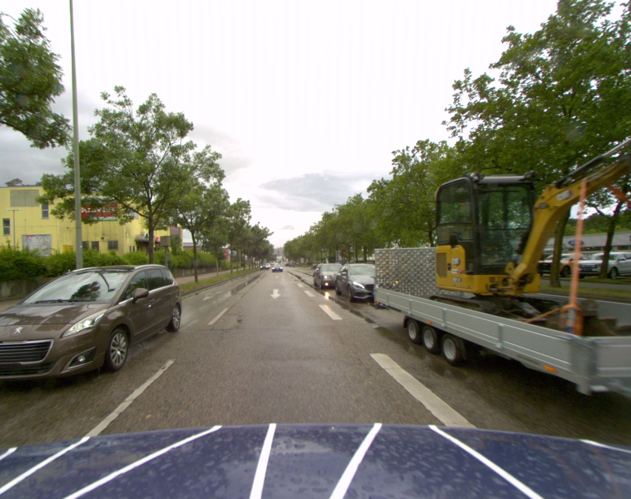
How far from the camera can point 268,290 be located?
18.3 metres

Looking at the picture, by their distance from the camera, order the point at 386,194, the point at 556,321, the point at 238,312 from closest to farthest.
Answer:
1. the point at 556,321
2. the point at 238,312
3. the point at 386,194

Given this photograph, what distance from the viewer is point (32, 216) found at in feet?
117

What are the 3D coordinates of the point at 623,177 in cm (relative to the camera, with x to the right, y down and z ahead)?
(280, -65, 336)

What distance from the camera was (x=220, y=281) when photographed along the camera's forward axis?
2665cm

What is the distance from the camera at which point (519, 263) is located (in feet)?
15.2

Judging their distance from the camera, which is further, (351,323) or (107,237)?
(107,237)

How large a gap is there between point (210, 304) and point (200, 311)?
6.59 ft

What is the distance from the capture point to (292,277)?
3467 centimetres

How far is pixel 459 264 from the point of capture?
5.33 m

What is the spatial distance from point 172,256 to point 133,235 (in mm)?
14417

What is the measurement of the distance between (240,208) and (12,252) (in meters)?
26.2

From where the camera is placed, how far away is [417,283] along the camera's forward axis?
770 cm

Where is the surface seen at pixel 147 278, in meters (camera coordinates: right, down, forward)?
(-3.51, 0.60, 6.00)

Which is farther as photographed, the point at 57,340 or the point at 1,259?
the point at 1,259

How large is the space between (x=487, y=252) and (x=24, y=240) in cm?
5010

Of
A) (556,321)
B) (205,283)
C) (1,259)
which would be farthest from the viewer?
(205,283)

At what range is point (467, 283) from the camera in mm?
5119

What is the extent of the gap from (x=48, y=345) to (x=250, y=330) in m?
4.52

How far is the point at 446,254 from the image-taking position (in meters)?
5.75

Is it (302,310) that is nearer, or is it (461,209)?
(461,209)

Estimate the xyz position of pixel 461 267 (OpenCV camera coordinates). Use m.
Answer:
(2.23, 0.30, 5.25)

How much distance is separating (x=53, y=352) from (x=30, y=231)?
153ft
